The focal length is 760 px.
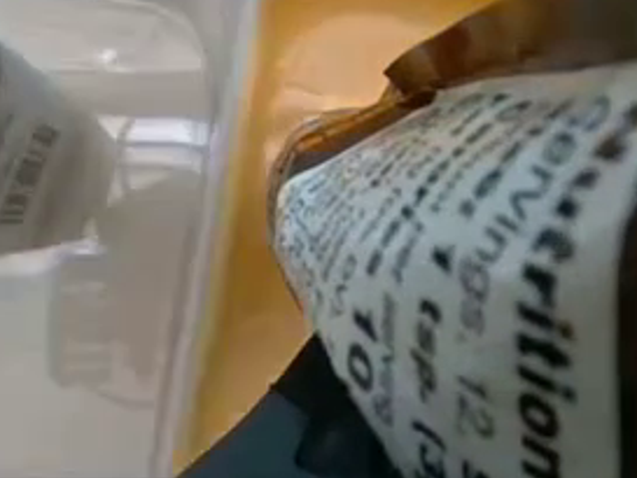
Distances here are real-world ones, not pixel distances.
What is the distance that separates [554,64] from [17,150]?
0.371ft

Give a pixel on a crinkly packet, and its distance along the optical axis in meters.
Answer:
(556, 245), 0.051 meters

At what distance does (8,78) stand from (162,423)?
4.22 inches

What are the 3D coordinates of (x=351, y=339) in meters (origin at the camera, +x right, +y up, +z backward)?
(0.003, -0.010, -0.074)

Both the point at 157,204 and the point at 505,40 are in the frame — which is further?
the point at 157,204

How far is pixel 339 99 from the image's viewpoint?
20.3 cm

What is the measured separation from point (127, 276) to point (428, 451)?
15.3cm

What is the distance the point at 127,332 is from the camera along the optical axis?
20.4 cm

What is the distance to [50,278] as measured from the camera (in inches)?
7.94

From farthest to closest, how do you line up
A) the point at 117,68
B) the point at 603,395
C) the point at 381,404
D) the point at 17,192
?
the point at 117,68, the point at 17,192, the point at 381,404, the point at 603,395

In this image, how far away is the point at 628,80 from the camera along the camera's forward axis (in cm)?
5.4

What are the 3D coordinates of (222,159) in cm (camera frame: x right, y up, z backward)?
(-1.7, 1.4, -13.3)

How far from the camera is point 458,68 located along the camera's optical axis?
0.262 feet

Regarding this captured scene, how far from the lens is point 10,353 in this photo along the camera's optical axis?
0.660 ft

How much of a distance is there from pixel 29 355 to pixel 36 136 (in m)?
0.072

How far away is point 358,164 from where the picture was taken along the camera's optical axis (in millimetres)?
83

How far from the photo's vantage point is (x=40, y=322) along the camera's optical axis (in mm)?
202

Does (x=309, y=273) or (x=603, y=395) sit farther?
(x=309, y=273)
